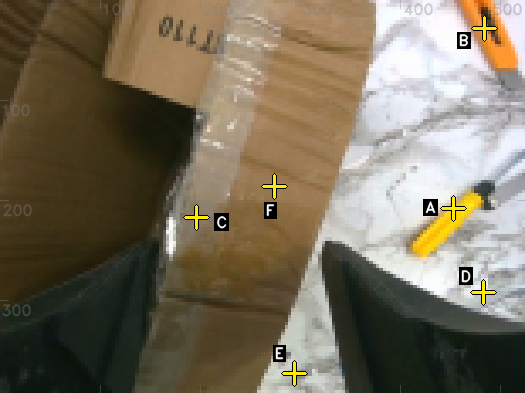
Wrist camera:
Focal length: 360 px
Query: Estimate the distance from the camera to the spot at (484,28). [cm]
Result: About 35.9 cm
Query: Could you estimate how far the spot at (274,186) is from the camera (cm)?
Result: About 16.0 cm
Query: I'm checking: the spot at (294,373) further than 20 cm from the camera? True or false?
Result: True
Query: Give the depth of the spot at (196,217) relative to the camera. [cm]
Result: About 15.2 cm
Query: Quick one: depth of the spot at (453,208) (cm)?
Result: About 35.6 cm
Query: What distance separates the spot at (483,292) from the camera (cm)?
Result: About 36.4 cm
